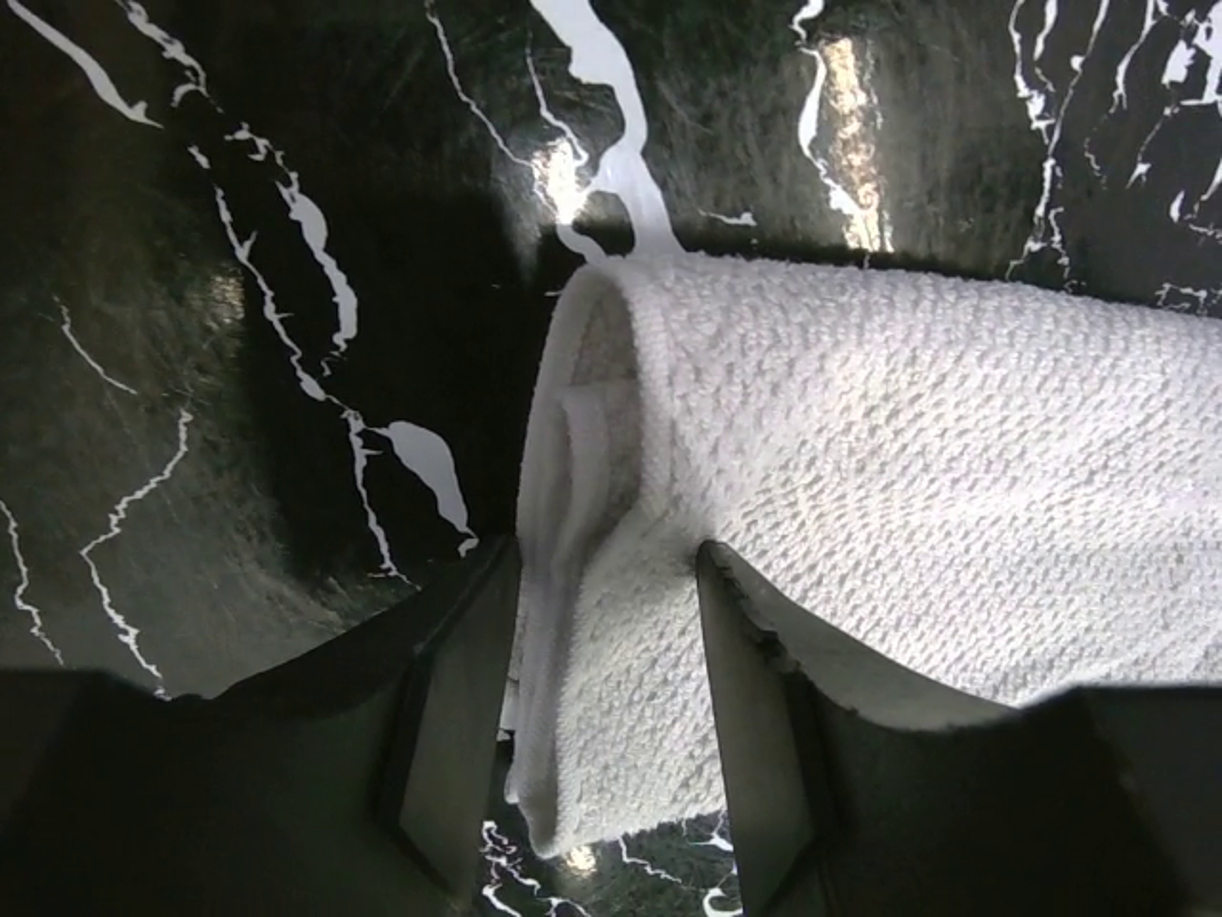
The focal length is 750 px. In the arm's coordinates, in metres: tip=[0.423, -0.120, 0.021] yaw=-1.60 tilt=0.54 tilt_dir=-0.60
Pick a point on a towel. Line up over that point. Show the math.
Towel: pixel (969, 469)
Spot straight below the gripper: (604, 562)
Gap right in the picture ≈ 0.076 m
Gap up in the picture ≈ 0.016 m
Picture right, in the arm's axes = (cos(yaw), sin(yaw)) = (cos(-1.60), sin(-1.60)) = (-0.029, -1.000)
Picture up, in the arm's axes = (-sin(yaw), cos(yaw)) = (1.000, -0.029)
Move = gap right × picture right + gap up × picture up = 0.076 × (-0.029, -1.000) + 0.016 × (1.000, -0.029) = (0.014, -0.076) m
Goal = tip + move = (0.423, -0.120) + (0.014, -0.076) = (0.437, -0.196) m
Length of the move = √(0.014² + (-0.076)²) = 0.077 m
Already lined up (within 0.02 m)? 0.077 ≥ 0.02, so no
